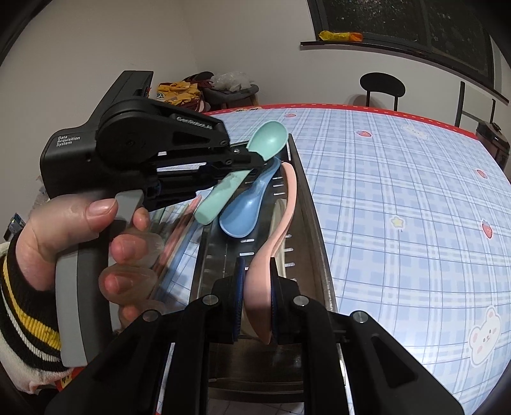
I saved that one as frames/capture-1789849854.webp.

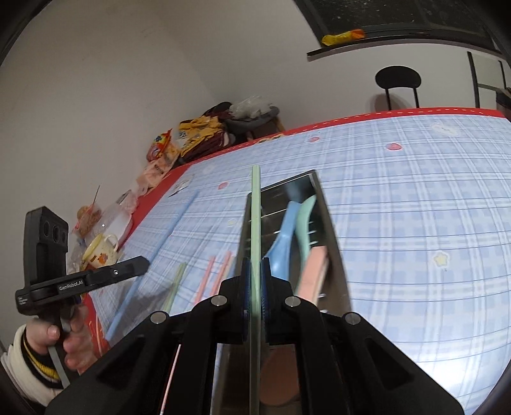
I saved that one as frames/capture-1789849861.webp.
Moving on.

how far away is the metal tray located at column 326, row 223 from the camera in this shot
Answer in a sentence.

The metal tray located at column 326, row 223 is at a depth of 16.7 centimeters.

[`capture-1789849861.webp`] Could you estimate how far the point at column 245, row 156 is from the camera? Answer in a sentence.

The camera is separated from the point at column 245, row 156 by 50.4 centimeters.

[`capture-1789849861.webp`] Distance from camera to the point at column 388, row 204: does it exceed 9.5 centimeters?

yes

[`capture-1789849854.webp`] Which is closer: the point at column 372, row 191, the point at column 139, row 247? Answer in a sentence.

Depth-wise, of the point at column 372, row 191 and the point at column 139, row 247, the nearer is the point at column 139, row 247.

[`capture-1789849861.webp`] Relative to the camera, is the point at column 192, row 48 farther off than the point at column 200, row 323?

yes

